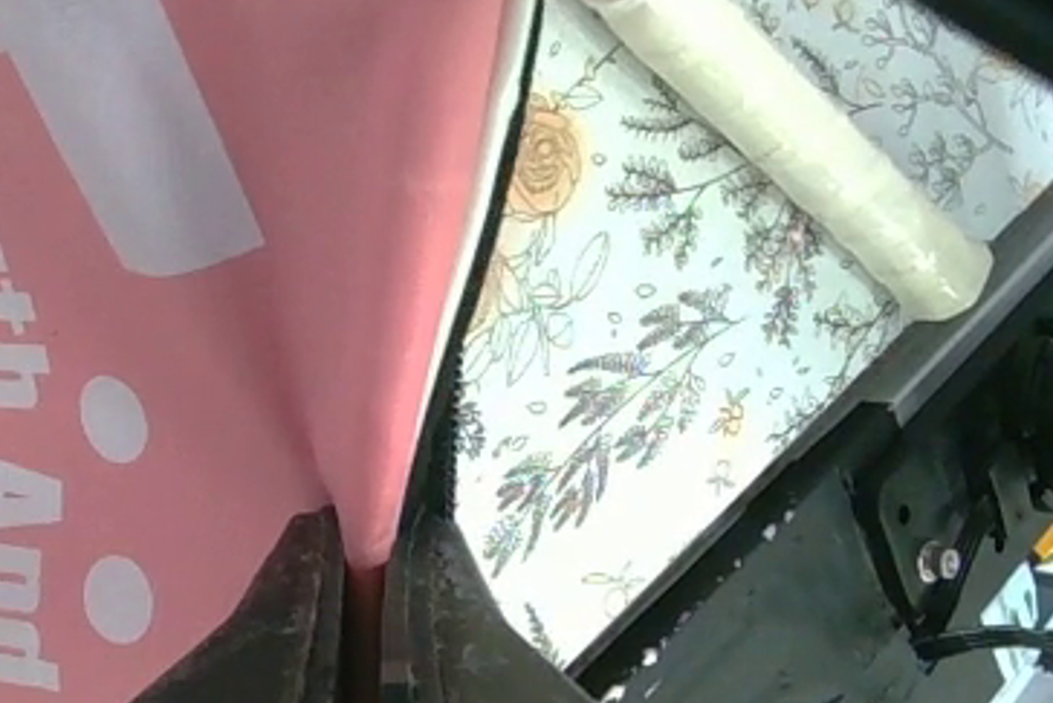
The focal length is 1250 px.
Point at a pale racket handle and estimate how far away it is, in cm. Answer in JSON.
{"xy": [687, 30], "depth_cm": 30.8}
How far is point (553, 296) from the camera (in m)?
0.310
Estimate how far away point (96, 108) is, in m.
0.151
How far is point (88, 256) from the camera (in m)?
0.161
